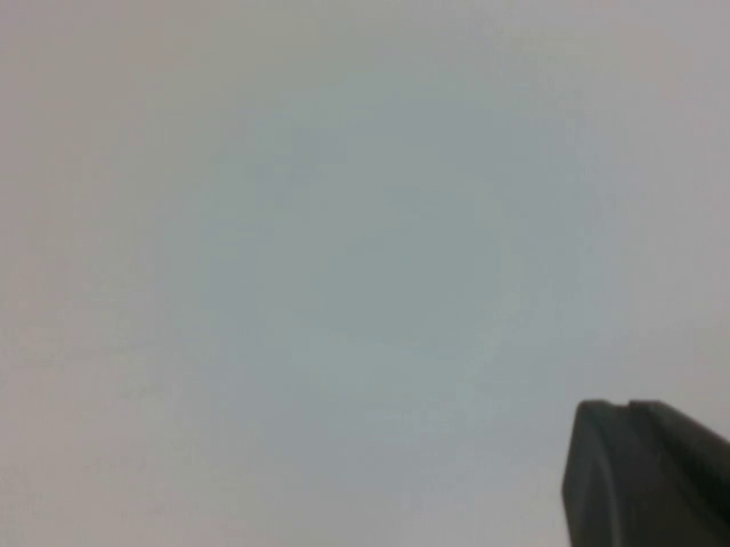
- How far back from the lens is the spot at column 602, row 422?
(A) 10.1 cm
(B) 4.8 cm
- A
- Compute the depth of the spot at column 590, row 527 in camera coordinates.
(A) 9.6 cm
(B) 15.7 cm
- A
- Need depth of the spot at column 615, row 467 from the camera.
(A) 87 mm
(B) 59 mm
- A
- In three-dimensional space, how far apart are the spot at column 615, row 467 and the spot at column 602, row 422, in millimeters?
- 14 mm
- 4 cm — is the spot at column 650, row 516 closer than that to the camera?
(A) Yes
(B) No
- B
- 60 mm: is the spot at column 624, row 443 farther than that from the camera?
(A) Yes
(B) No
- A
